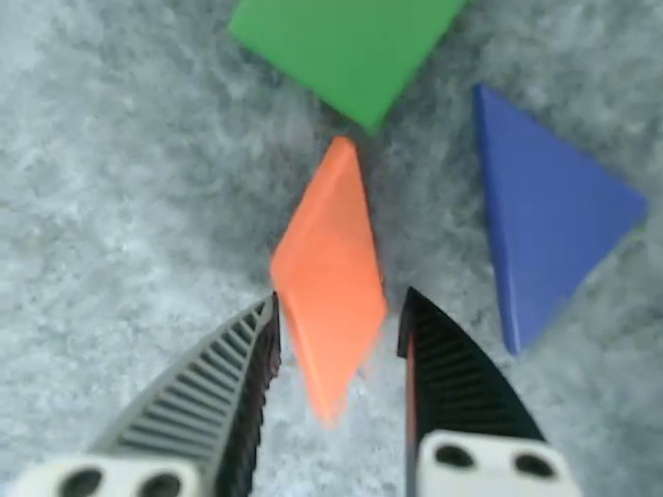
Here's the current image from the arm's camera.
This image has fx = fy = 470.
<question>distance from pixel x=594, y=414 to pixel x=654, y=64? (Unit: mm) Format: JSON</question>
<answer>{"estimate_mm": 102}</answer>
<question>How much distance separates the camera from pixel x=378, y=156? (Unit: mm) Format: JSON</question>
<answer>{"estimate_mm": 111}</answer>
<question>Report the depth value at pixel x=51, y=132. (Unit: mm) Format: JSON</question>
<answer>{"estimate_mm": 108}</answer>
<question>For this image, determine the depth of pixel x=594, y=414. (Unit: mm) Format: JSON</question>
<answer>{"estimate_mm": 145}</answer>
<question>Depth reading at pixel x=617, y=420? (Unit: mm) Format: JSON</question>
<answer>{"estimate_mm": 147}</answer>
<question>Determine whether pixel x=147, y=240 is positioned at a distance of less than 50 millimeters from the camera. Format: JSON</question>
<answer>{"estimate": false}</answer>
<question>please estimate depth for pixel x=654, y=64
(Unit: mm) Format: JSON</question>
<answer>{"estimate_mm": 103}</answer>
